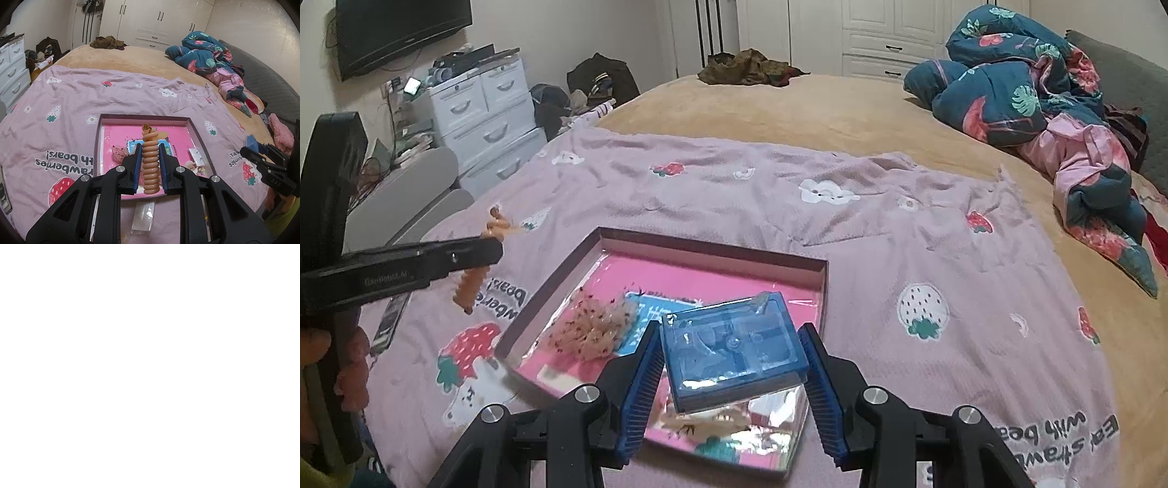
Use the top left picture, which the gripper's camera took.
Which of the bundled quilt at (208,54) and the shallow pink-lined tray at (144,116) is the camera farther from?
the bundled quilt
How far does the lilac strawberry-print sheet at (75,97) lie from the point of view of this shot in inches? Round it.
14 inches
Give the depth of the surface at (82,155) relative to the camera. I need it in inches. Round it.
9 inches
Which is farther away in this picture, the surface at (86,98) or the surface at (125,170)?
the surface at (86,98)
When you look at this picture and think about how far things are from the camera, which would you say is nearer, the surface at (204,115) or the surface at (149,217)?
the surface at (149,217)
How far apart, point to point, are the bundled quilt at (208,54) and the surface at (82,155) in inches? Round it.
50 inches
